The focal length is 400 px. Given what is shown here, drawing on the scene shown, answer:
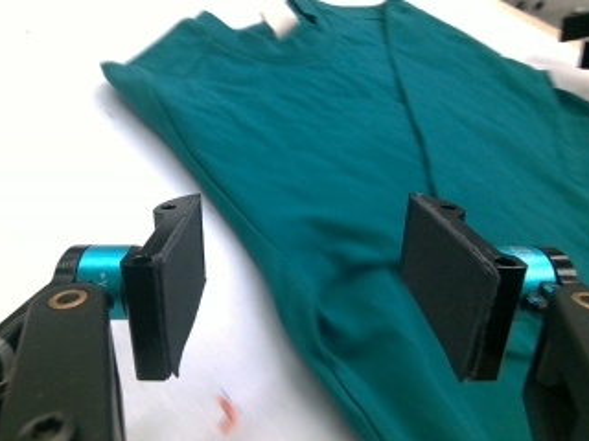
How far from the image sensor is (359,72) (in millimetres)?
313

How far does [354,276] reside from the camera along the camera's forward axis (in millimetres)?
191

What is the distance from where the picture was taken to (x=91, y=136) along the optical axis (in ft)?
0.68

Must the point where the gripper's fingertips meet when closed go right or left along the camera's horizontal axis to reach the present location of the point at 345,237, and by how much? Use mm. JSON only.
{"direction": "right", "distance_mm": 23}

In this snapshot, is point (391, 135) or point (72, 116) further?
point (391, 135)

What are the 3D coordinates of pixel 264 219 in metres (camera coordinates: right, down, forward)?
(-0.015, 0.000, 0.198)

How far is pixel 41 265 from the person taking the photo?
156 millimetres

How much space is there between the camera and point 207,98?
238 millimetres

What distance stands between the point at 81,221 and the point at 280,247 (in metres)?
0.09

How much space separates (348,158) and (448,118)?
4.19 inches

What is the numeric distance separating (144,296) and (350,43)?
0.32m

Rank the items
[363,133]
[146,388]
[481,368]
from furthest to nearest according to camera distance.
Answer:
1. [363,133]
2. [146,388]
3. [481,368]

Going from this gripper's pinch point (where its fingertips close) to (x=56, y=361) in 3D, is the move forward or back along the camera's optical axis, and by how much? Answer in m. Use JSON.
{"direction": "back", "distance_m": 0.061}

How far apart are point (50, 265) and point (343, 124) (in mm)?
188

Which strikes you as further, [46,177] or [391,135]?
[391,135]

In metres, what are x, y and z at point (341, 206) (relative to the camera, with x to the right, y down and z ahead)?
(0.025, -0.007, 0.217)

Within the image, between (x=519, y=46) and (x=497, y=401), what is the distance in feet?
1.37

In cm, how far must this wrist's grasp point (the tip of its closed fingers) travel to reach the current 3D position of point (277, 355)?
6.6

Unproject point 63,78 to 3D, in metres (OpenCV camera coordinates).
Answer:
(-0.139, -0.086, 0.231)

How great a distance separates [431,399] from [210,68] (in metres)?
0.23

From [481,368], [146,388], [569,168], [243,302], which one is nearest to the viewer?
[481,368]

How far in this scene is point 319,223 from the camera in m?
0.21

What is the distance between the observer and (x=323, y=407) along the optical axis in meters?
0.15

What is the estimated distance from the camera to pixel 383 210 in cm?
22.1

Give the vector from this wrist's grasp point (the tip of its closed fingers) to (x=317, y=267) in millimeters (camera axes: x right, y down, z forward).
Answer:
(8, 15, 75)

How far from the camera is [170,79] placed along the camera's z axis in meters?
0.24
